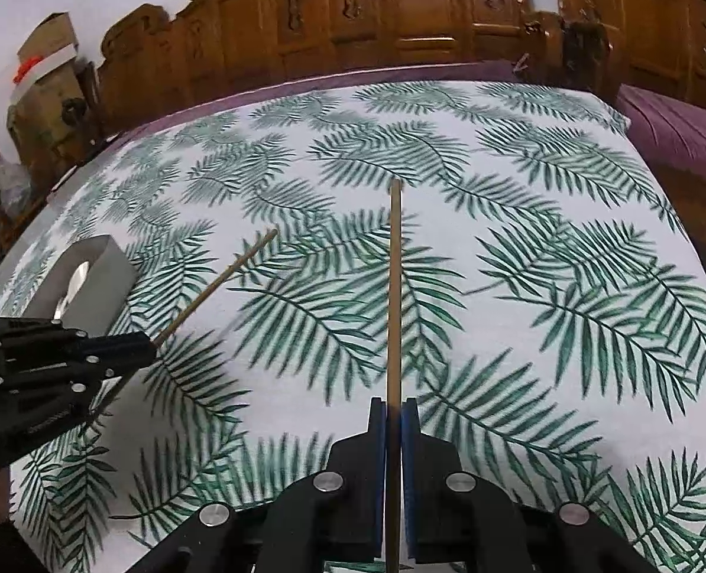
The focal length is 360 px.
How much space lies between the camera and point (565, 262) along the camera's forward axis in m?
0.239

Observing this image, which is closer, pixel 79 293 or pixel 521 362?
pixel 521 362

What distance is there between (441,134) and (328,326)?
29.6 centimetres

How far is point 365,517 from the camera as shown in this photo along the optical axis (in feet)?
0.220

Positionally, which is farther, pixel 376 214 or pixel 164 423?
pixel 376 214

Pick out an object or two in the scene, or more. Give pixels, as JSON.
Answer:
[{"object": "cardboard box", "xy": [47, 47]}, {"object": "purple-cushioned bench", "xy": [703, 153]}]

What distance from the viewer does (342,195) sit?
35.2 centimetres

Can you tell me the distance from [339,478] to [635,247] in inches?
11.55

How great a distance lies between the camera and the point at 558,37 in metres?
0.480

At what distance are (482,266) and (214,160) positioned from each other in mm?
441

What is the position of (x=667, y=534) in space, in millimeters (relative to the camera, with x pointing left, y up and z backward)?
(-161, -126, -100)

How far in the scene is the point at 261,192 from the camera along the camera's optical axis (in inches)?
15.53

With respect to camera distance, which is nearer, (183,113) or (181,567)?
(181,567)

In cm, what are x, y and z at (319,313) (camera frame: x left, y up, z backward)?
(2.3, -1.9, -25.5)

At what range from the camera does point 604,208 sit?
270 millimetres

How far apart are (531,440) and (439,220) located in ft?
0.635

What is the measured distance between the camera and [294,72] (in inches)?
47.70

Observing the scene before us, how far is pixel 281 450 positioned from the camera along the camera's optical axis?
7.55 inches
